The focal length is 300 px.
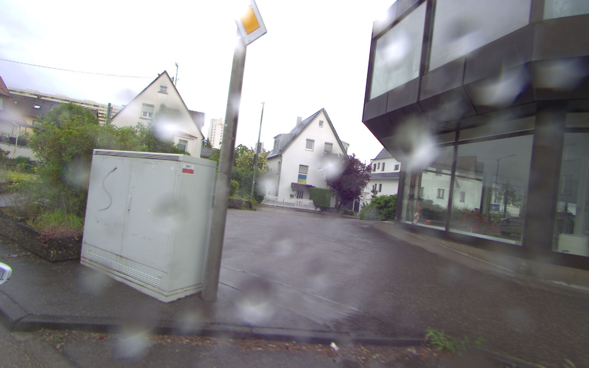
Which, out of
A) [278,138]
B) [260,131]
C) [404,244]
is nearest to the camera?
[404,244]

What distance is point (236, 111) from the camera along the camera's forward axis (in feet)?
11.0

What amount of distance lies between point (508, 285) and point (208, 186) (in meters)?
5.50

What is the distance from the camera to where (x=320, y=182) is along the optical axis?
34.8 meters

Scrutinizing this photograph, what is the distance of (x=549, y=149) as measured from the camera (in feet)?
19.9

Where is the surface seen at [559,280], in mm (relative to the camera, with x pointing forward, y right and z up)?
(5840, 5077, -1645)

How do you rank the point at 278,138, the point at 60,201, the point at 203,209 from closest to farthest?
the point at 203,209, the point at 60,201, the point at 278,138

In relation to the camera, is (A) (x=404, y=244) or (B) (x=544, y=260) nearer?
(B) (x=544, y=260)

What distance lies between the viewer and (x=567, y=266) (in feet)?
19.0

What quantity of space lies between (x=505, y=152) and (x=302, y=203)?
20.7m

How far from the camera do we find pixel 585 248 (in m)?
6.13

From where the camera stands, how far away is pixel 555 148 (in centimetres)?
597

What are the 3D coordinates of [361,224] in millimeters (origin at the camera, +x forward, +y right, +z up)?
(10523, 2289, -1096)

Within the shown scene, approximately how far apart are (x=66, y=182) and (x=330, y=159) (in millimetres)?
31132

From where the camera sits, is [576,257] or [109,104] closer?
[576,257]

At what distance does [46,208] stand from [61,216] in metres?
0.61

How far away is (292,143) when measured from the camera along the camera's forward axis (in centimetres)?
3365

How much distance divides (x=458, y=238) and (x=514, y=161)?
6.62 metres

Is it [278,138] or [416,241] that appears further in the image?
[278,138]

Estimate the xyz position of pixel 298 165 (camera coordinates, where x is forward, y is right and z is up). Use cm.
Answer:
(3387, 23, 291)

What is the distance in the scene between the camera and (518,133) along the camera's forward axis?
259 inches

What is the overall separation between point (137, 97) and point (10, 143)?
1488 cm

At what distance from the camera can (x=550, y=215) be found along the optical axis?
5.96m
